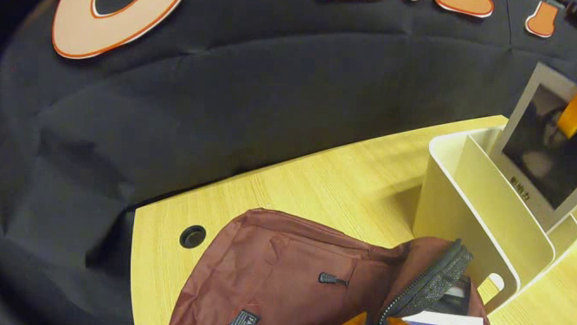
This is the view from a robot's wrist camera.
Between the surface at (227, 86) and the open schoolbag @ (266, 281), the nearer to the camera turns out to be the open schoolbag @ (266, 281).
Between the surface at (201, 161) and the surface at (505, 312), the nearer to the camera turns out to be the surface at (505, 312).
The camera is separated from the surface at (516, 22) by 39 centimetres.
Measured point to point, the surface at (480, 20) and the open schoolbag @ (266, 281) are 65 centimetres apart.
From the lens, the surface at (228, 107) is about 45 centimetres away.
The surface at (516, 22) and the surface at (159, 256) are 92 centimetres apart.
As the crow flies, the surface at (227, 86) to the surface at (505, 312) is 58 centimetres.
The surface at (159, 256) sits 45 centimetres from the camera.
